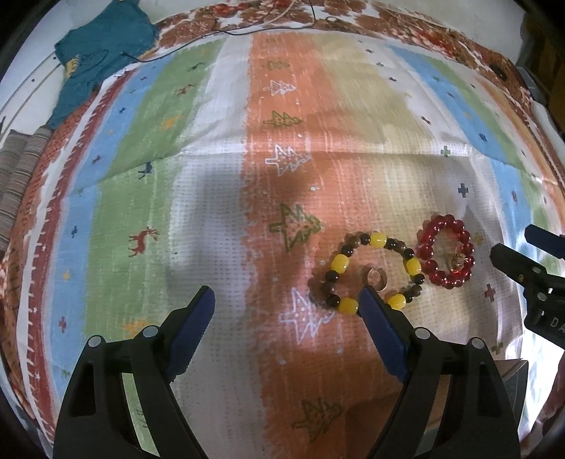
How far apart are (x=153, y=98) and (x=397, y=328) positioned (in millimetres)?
402

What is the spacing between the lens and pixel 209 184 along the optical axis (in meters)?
0.181

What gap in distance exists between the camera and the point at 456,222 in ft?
0.542

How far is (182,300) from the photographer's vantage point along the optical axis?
144 millimetres

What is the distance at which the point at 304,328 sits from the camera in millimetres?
139

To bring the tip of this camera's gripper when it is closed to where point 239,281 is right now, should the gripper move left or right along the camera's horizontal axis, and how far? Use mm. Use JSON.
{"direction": "left", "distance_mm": 33}

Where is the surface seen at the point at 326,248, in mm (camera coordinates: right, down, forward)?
(30, 11, 162)

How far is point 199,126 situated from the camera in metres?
0.212

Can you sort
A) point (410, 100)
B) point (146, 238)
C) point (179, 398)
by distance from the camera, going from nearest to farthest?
point (179, 398), point (146, 238), point (410, 100)

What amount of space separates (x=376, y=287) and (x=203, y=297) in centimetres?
12.2

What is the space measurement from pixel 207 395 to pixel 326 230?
0.510ft

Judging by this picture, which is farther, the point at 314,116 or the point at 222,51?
the point at 222,51

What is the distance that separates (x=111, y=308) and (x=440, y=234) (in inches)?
12.27

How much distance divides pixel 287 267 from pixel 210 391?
110mm

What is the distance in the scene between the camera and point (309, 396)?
4.68 inches

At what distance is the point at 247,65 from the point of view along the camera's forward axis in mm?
264

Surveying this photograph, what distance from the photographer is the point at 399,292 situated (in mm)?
150

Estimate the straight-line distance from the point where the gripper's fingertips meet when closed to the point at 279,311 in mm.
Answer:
23

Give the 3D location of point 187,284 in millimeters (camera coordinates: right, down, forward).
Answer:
(-75, 39, 149)

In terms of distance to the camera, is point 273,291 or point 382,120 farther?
point 382,120

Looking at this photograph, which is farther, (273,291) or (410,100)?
(410,100)

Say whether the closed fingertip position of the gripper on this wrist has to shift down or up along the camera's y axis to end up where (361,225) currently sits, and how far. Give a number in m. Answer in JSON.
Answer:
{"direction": "up", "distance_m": 0.041}

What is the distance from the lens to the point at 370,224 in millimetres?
171

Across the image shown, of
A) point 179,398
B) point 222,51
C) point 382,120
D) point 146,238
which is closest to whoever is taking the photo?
point 179,398

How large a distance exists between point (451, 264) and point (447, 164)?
0.386ft

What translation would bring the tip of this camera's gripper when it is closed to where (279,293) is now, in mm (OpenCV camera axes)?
(-4, 7, 17)

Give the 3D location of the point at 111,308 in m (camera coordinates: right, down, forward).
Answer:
(-0.158, 0.068, 0.140)
